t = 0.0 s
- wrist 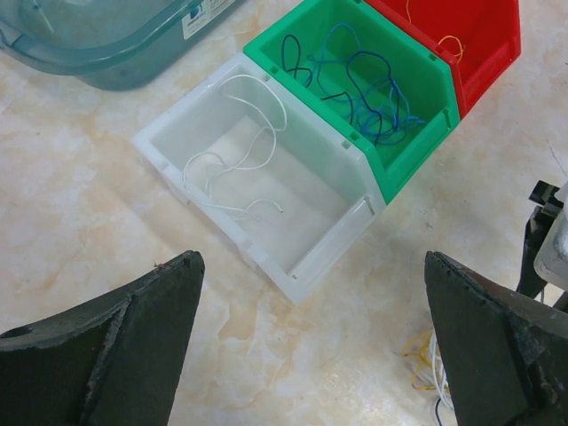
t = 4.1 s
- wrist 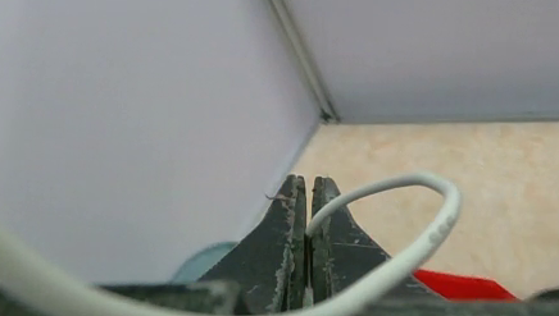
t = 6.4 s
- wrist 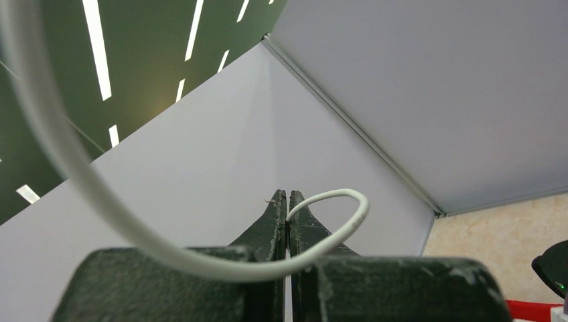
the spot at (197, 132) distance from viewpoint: 33 inches
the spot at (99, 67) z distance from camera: 99 inches
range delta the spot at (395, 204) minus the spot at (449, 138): 6 inches
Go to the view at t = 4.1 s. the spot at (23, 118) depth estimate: 28 inches
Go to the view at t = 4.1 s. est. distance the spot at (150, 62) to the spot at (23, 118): 8 inches
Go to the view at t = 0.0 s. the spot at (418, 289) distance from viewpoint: 14 inches
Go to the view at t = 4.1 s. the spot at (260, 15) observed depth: 42 inches
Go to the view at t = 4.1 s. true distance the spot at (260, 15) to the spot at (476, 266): 24 inches
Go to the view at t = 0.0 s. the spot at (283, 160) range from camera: 15 inches
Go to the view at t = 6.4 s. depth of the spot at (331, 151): 40 inches
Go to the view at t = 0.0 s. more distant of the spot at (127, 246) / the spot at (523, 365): The spot at (127, 246)
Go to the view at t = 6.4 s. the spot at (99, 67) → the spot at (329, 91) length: 93 inches
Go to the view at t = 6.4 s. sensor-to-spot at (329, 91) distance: 42 inches
